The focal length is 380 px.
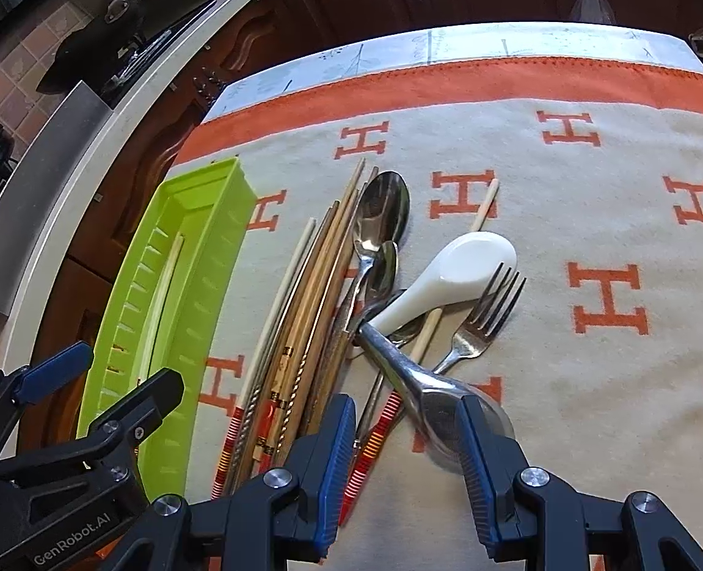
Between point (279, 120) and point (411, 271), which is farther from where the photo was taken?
point (279, 120)

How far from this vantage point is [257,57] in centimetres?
72.8

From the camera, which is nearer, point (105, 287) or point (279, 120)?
point (279, 120)

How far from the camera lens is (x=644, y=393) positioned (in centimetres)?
14.6

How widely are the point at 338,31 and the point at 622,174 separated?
0.908 m

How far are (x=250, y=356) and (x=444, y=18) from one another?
909 millimetres

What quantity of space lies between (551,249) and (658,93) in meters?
0.218

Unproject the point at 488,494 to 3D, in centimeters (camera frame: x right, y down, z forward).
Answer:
(2.9, 4.6, 6.9)

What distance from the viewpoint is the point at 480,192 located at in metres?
0.242

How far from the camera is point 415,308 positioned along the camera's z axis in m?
0.210

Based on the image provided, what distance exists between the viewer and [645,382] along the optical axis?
0.487 ft

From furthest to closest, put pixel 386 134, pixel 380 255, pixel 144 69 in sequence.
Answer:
pixel 144 69 > pixel 386 134 > pixel 380 255

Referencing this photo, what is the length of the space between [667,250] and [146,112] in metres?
0.652

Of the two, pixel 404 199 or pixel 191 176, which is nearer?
pixel 404 199

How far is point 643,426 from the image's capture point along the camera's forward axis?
0.457 feet

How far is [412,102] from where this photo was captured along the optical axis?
0.316 meters

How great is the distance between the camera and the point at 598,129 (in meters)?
0.228

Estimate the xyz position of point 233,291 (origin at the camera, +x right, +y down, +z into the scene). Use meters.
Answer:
(-0.095, 0.004, 0.293)

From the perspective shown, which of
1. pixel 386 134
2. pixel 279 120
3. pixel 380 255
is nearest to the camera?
pixel 380 255

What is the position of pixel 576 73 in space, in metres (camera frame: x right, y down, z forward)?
(0.198, -0.205, 0.264)

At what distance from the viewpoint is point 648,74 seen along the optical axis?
9.20 inches

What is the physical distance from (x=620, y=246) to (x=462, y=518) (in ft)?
0.602

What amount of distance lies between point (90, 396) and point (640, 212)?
1.478 ft
